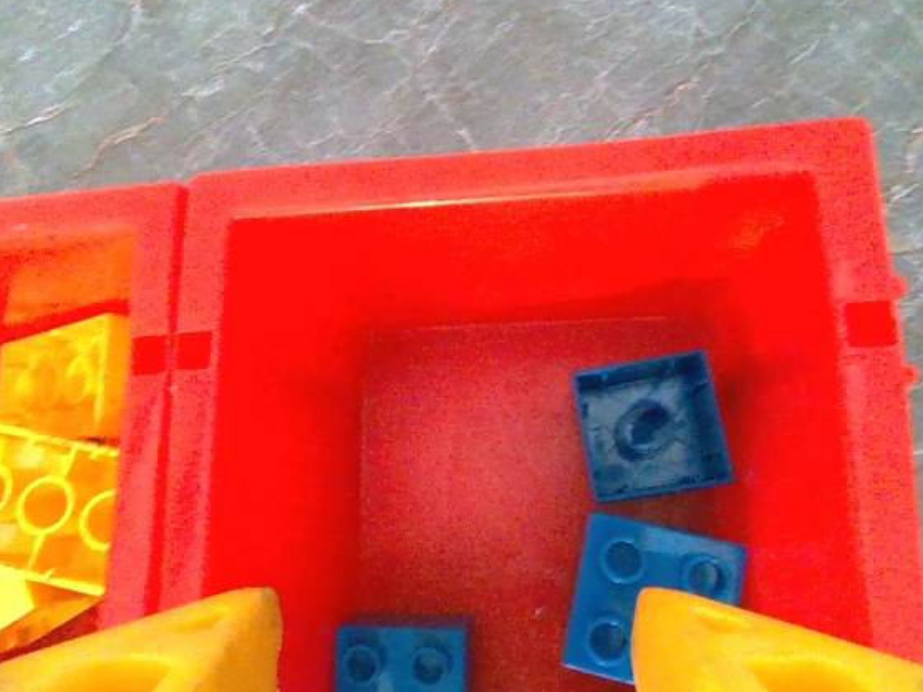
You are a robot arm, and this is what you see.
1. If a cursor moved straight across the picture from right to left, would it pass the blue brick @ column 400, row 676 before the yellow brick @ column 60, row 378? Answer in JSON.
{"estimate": "yes"}
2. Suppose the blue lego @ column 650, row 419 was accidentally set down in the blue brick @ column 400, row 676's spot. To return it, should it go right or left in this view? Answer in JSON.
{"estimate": "right"}
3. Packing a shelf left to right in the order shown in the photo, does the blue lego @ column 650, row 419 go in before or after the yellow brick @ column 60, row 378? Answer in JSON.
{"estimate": "after"}
